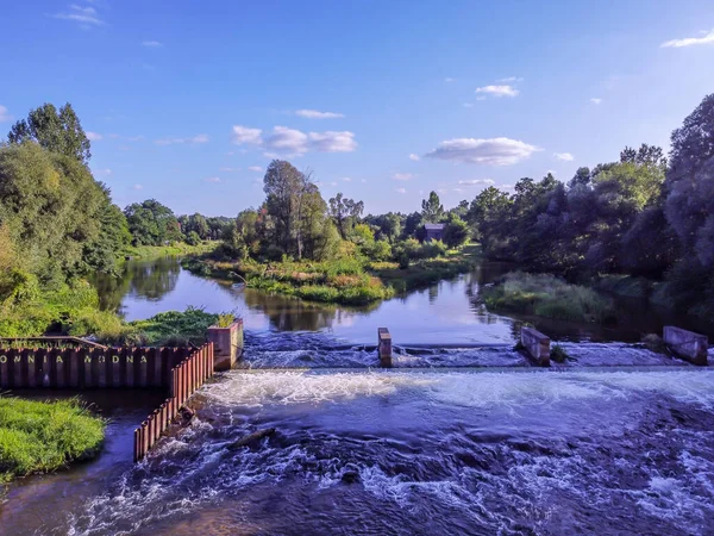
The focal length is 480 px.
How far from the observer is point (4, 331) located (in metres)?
18.8

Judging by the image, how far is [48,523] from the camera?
25.5 feet

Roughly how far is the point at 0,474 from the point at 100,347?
253 inches

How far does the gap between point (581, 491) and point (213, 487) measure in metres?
6.94

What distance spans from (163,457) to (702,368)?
17.3 m

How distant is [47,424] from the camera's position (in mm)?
10195

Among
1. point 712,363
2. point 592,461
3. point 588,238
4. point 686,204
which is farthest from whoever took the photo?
point 588,238

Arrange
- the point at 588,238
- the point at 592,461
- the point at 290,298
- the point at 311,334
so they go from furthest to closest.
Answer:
the point at 588,238 > the point at 290,298 > the point at 311,334 > the point at 592,461

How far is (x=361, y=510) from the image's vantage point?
8414mm

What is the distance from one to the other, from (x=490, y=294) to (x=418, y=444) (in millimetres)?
24626

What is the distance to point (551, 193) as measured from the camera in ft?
169

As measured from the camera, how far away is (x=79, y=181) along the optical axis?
32.7 m

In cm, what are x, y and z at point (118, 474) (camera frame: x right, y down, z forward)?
(-463, 400, 930)

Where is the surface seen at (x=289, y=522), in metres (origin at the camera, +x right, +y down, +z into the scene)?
(-1.12, 4.24, 8.01)

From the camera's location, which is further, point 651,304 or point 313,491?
point 651,304

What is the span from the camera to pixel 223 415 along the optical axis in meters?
12.3

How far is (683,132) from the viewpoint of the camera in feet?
103

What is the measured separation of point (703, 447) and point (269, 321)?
19.9m

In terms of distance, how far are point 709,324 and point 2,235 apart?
3427 centimetres

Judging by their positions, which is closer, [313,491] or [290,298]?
[313,491]

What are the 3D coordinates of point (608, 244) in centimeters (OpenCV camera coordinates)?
(2146, -198, 4088)

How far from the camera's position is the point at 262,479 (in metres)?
9.35

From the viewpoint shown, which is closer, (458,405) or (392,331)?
(458,405)
